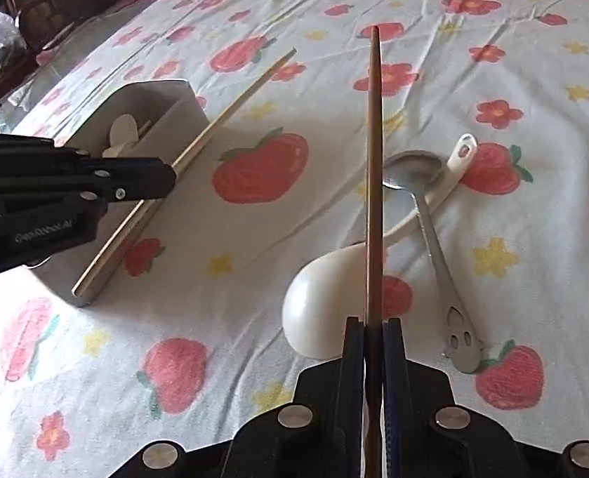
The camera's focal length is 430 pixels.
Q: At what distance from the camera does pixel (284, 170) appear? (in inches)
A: Maybe 12.7 inches.
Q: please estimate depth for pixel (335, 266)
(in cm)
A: 22.6 centimeters, roughly.
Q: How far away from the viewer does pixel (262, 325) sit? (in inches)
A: Approximately 9.7 inches.
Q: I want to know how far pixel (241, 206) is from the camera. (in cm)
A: Estimated at 31.2 centimeters.
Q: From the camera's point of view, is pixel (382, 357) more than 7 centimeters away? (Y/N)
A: Y
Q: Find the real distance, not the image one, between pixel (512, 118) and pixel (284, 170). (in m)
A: About 0.176 meters.
